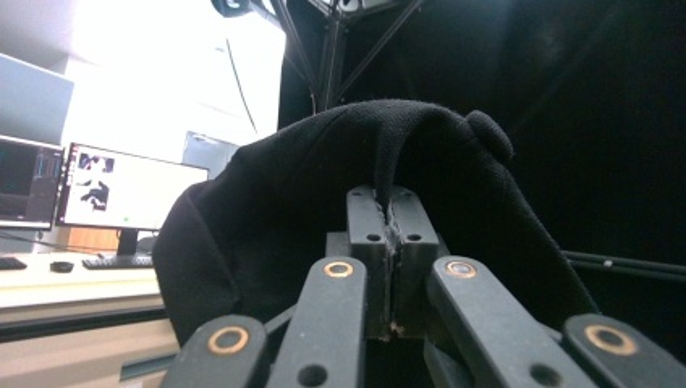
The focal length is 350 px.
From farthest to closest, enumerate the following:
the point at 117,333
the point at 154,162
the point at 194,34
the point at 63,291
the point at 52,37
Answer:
the point at 194,34, the point at 52,37, the point at 154,162, the point at 117,333, the point at 63,291

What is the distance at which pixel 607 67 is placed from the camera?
0.95 m

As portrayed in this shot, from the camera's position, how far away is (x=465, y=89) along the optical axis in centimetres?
119.8

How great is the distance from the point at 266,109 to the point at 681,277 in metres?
2.05

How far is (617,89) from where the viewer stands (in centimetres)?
93.0

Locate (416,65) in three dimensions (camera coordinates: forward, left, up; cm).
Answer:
(133.0, -28.6, 48.7)

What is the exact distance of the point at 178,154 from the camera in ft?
8.35

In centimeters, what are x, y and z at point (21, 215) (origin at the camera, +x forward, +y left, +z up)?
(133.4, 122.7, -8.6)

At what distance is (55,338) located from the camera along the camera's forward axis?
110.6 cm

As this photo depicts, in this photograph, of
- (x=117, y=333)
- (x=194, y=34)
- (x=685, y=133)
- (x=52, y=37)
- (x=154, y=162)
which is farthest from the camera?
(x=194, y=34)

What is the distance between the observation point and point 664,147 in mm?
866

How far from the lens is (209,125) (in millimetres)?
2723

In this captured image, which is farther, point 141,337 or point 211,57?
point 211,57

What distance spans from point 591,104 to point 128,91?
8.402ft

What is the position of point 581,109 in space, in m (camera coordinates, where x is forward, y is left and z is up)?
(0.982, -0.679, 0.238)

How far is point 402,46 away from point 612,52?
0.69 meters

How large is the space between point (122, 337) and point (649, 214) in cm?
168.6

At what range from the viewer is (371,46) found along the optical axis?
147.3 centimetres

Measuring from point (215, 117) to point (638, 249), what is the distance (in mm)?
2670

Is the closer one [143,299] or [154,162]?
[143,299]

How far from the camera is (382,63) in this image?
4.736ft

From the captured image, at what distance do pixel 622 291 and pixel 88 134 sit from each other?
2.69 m

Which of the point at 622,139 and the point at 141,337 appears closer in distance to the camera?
the point at 622,139
